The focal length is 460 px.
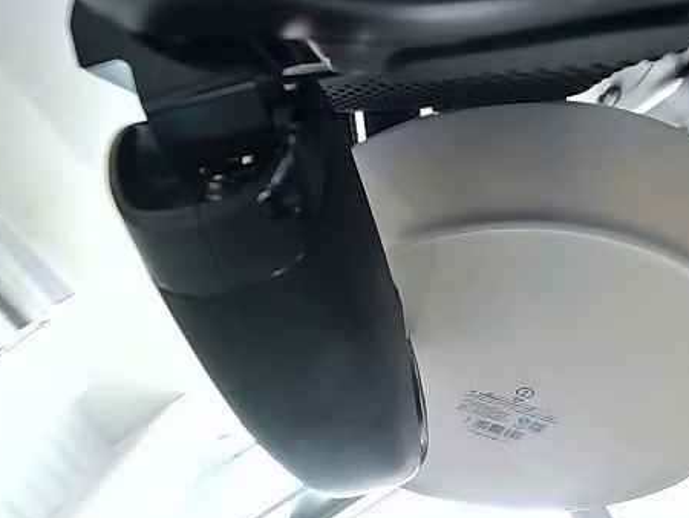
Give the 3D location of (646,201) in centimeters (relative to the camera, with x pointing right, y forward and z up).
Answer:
(6.6, 9.5, 1.3)

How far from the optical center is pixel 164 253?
0.06m

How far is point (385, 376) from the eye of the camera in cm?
7.4

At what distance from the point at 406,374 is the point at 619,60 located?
58mm

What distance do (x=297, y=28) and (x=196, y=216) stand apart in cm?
2.5

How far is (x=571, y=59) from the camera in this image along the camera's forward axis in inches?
2.23

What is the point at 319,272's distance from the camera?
6.2 cm

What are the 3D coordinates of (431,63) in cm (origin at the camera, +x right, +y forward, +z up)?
(1.1, 5.8, 2.6)

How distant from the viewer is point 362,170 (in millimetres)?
112

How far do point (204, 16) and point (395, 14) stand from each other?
21 mm

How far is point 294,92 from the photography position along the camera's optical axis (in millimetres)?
60

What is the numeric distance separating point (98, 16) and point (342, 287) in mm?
44

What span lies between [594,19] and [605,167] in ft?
0.19

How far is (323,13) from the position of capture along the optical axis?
0.05m

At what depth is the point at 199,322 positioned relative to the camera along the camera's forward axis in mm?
66

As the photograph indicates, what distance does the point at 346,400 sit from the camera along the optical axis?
74mm

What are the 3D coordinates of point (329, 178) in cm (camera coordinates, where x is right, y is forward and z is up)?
(-0.2, 6.2, 1.1)
